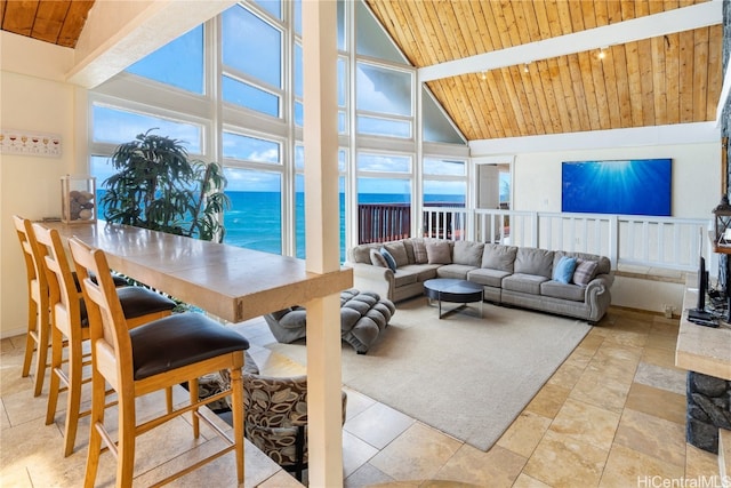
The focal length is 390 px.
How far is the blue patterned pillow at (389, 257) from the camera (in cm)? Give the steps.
Edges: (381, 247), (395, 272)
Actual size ≈ 42.5 cm
Size in the image = √((395 − 381)² + (272 − 247)²) = 29 px
Depth = focal length × actual size ÷ size in the image = 390 × 42.5 ÷ 29 = 571.6 cm
